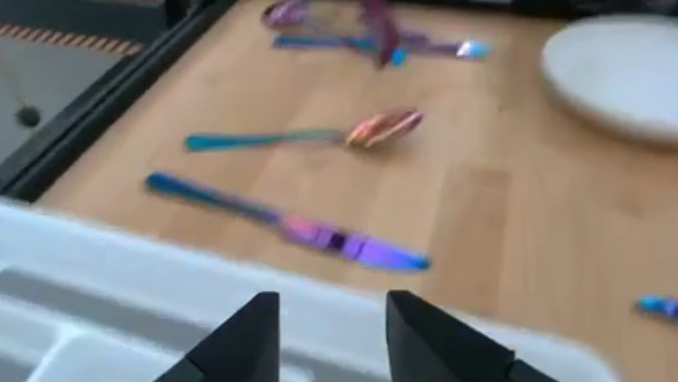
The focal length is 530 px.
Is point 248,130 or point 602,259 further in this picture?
point 248,130

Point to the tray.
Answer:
(13, 342)

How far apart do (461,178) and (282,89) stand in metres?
0.200

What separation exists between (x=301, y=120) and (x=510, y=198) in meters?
0.191

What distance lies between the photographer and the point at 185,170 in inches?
16.63

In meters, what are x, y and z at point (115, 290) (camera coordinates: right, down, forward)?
(-0.143, 0.063, 0.321)

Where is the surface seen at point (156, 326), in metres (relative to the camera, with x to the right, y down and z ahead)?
(-0.112, 0.082, 0.307)

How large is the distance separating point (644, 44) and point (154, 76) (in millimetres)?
488

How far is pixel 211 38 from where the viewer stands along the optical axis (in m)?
0.599

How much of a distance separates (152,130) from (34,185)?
0.371ft

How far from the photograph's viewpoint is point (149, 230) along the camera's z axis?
372 mm

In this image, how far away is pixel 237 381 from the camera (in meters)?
0.064

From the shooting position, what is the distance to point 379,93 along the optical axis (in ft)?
1.686

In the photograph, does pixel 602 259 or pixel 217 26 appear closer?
pixel 602 259

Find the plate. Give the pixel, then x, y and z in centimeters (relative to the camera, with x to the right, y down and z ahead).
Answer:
(672, 75), at (30.8, -10.7, 52.2)

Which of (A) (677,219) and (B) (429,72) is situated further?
(B) (429,72)

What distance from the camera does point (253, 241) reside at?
366 millimetres

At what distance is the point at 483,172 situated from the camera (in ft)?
1.402

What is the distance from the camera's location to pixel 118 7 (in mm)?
2699
